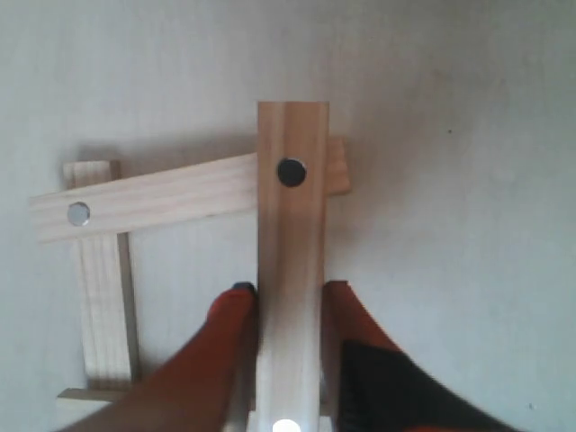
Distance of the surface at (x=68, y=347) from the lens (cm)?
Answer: 17.1 cm
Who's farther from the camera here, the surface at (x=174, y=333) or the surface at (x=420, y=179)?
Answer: the surface at (x=174, y=333)
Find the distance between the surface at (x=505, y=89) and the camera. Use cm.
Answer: 12.7 cm
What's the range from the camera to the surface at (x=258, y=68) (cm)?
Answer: 14.4 cm
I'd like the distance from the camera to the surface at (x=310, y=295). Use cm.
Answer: 10.2 cm
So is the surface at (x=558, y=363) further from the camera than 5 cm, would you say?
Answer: yep
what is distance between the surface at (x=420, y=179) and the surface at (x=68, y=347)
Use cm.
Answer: 14.4 cm
